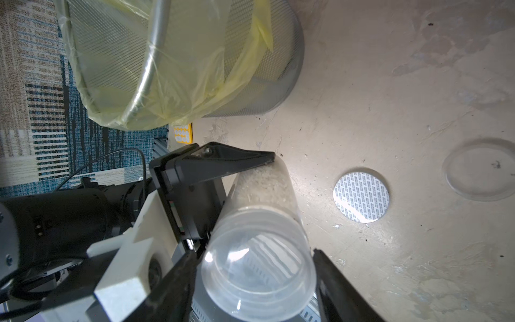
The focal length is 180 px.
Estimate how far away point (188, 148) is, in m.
0.17
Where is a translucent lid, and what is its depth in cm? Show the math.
Position in the image: (258, 267)
Edges: (202, 265), (313, 265)
Size in the image = 313 − 202 = 111 px
Real size ≈ 5.3 cm
Depth = focal length × real size ÷ size in the image = 180 × 5.3 ÷ 111 = 8.6 cm
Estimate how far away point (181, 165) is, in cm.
14.9
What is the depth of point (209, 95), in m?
0.20
